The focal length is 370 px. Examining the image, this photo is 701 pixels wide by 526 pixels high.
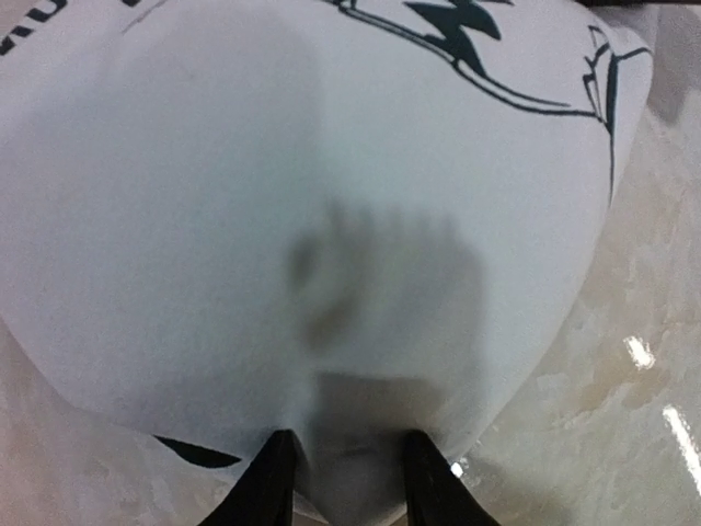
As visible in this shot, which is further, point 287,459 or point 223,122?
point 223,122

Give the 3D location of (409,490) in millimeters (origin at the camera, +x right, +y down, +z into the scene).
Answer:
(16, 62, 85)

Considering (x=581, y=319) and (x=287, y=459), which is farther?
(x=581, y=319)

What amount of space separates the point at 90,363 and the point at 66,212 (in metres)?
0.058

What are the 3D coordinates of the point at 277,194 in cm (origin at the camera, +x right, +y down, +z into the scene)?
(-2.2, -2.0, 11.4)

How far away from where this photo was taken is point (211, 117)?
0.391ft

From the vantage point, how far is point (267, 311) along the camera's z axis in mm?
108

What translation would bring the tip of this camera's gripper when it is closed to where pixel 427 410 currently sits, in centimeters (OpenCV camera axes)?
(2.4, -0.6, 1.3)

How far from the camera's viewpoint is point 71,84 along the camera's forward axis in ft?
0.392

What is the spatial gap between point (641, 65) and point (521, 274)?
0.352 ft

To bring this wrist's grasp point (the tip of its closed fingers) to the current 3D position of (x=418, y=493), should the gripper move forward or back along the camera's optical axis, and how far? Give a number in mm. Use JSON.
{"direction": "back", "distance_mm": 20}

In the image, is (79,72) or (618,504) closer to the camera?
(618,504)

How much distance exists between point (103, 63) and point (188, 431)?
14.9cm

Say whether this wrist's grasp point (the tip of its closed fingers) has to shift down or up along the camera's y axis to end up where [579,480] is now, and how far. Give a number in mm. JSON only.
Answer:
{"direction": "down", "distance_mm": 28}

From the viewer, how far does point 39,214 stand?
0.373 feet

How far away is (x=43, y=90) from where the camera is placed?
11.8cm

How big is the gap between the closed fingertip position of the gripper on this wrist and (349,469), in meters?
0.016

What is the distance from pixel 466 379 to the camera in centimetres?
10.8

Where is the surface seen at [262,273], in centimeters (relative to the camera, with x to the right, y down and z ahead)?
(-2.6, 0.5, 11.0)

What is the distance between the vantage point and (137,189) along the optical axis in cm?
11.5

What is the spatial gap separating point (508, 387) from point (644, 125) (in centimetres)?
12.4

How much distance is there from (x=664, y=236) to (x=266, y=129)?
157 millimetres

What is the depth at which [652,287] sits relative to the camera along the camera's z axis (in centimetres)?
10.9

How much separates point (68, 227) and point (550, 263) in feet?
0.562

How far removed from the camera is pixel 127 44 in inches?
4.82
